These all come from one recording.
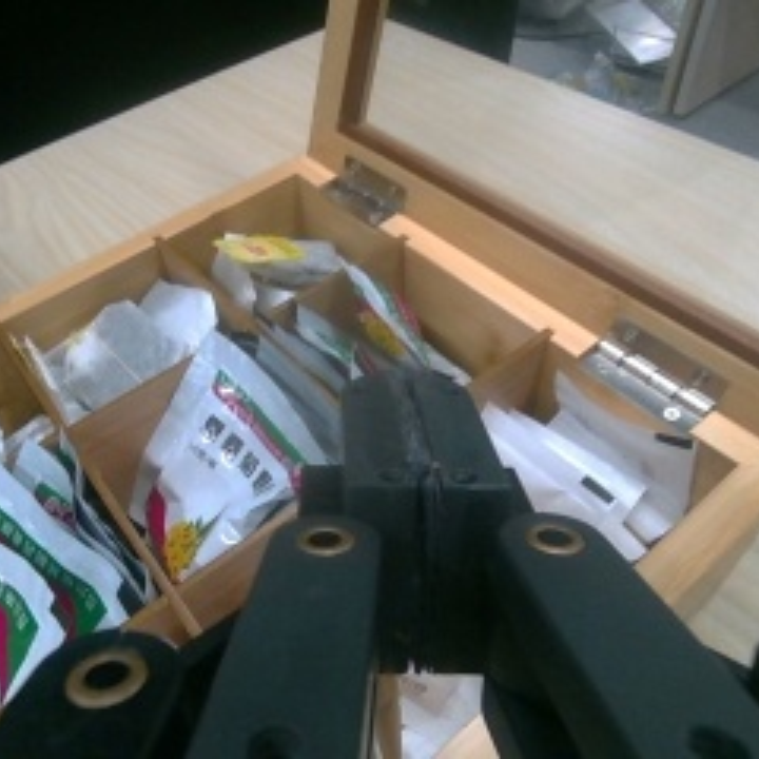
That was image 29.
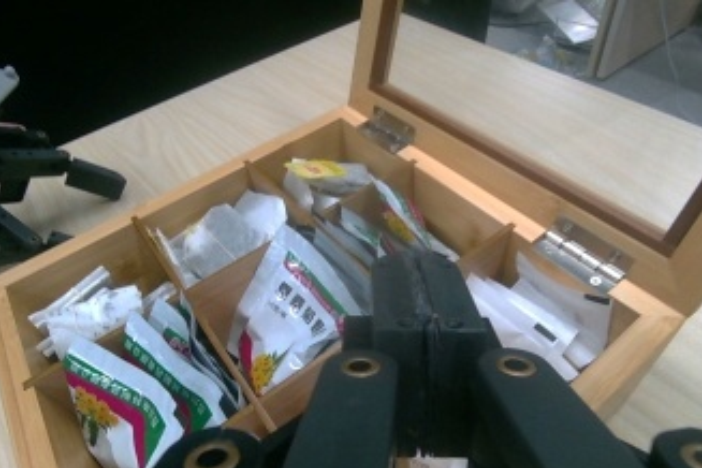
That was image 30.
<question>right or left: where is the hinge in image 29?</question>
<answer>right</answer>
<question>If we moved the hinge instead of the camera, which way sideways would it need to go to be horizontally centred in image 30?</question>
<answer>left</answer>
